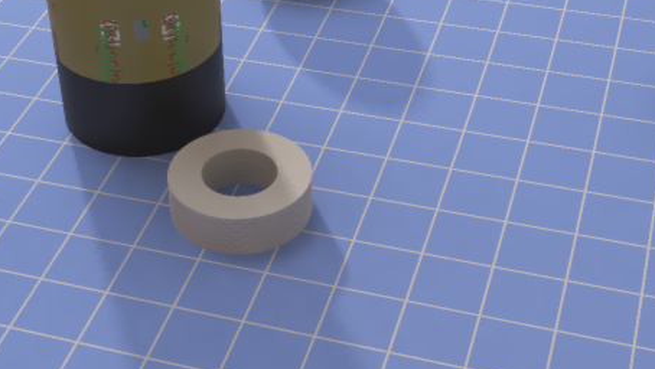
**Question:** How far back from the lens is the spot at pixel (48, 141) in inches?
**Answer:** 23.2

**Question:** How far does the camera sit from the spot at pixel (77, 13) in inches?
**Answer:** 21.3

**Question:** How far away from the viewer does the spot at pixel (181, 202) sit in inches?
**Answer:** 20.8

